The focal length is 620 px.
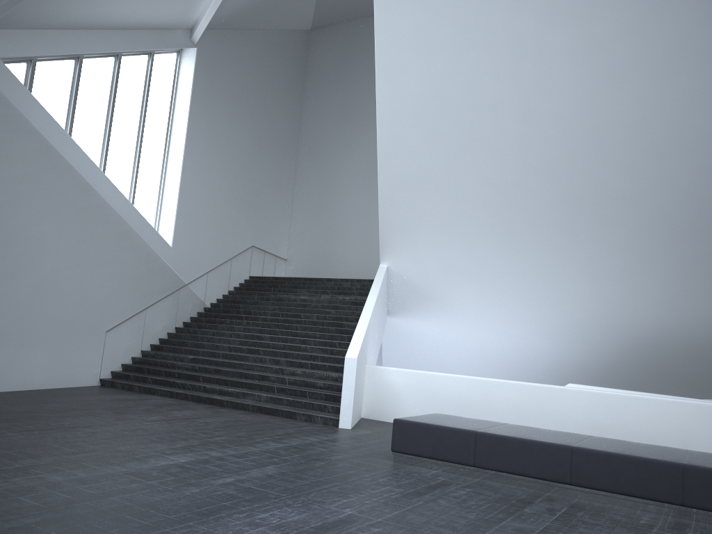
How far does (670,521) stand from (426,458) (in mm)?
2841

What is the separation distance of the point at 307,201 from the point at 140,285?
34.9 feet

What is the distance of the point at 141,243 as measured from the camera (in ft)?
51.8

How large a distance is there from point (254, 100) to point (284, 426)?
14.3m

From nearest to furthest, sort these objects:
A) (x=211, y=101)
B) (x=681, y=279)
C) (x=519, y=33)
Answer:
(x=519, y=33)
(x=681, y=279)
(x=211, y=101)

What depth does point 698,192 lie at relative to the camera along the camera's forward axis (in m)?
10.4

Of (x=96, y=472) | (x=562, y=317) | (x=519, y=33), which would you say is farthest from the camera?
(x=562, y=317)

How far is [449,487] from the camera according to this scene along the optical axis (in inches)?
275

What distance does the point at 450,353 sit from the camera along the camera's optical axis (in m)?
18.2

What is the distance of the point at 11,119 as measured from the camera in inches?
458

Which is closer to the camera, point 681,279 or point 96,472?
point 96,472

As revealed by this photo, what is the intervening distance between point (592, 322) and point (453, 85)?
20.5 feet

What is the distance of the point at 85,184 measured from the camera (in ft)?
44.9

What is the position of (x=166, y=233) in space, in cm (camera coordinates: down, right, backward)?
(-92, -530, -1724)

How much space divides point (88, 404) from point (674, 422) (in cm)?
1000

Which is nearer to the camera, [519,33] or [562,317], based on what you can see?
[519,33]

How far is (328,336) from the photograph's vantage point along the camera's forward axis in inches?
602

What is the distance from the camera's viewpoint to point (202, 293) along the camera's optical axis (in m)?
18.9

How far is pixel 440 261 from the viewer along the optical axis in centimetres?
1557

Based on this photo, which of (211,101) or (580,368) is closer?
(580,368)

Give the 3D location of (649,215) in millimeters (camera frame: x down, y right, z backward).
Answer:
(-944, 5354, -11238)

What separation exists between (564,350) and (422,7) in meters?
8.80

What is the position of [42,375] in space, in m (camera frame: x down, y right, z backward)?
(2.23, -6.48, -12.73)
